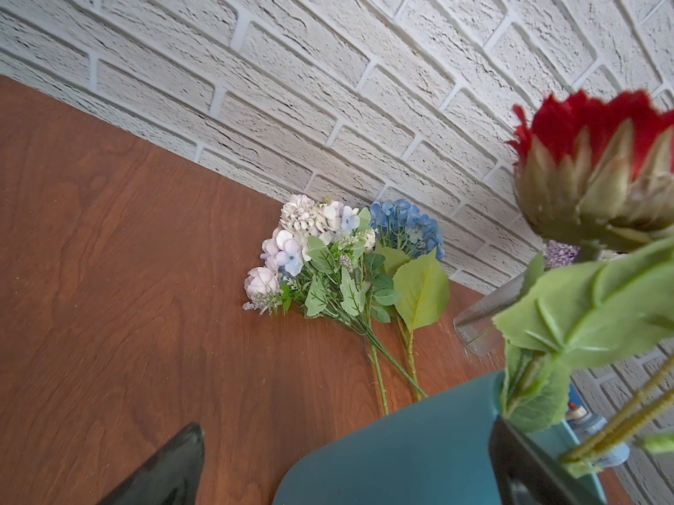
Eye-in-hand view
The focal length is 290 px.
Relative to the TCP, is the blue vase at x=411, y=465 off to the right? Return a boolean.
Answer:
true
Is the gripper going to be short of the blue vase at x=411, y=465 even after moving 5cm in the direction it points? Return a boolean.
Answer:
false
